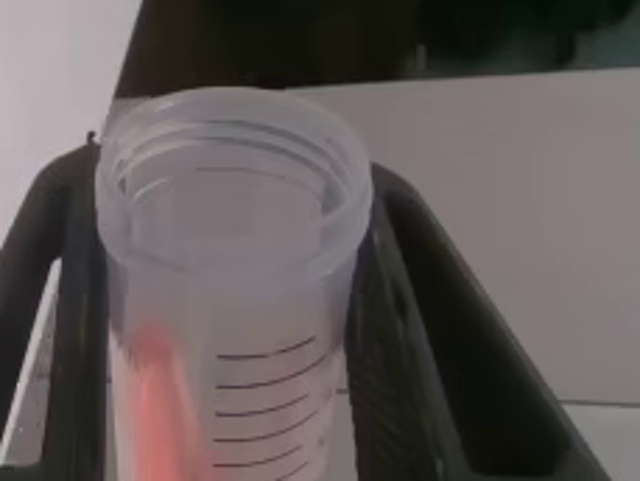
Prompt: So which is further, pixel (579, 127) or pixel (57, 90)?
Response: pixel (579, 127)

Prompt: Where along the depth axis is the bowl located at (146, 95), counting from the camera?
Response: not in view

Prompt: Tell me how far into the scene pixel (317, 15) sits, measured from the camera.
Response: roughly 116.5 in

